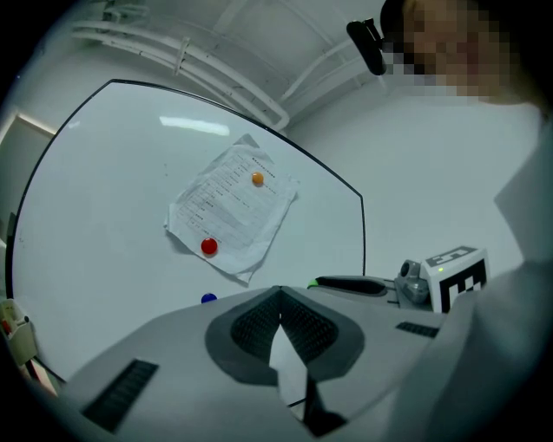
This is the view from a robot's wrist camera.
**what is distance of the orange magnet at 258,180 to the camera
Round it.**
The orange magnet at 258,180 appears at a camera distance of 31 cm.

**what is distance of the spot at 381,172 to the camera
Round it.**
The spot at 381,172 appears at a camera distance of 74 cm.

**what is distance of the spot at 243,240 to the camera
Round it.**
The spot at 243,240 appears at a camera distance of 26 cm.

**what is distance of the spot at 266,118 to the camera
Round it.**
The spot at 266,118 appears at a camera distance of 125 cm.

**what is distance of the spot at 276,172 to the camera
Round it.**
The spot at 276,172 appears at a camera distance of 35 cm.

